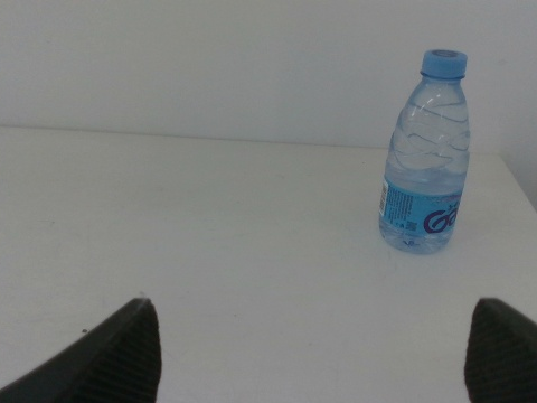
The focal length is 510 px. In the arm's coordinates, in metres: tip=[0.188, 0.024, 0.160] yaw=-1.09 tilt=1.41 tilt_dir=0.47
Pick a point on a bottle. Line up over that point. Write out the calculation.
Bottle: pixel (425, 157)
Where the gripper would land: below the picture
Offset right in the picture ≈ 0.102 m
Offset up in the picture ≈ 0.267 m
Picture right, in the arm's axes = (cos(yaw), sin(yaw)) = (cos(-1.09), sin(-1.09)) = (0.462, -0.887)
Picture up, in the arm's axes = (-sin(yaw), cos(yaw)) = (0.887, 0.462)
Move = offset right * picture right + offset up * picture up = 0.102 * (0.462, -0.887) + 0.267 * (0.887, 0.462) = (0.284, 0.033) m
Target = tip + move = (0.188, 0.024) + (0.284, 0.033) = (0.472, 0.057) m
Length of the move = sqrt(0.284^2 + 0.033^2) = 0.286 m
Already lined up (within 0.02 m)? 0.286 >= 0.02, so no
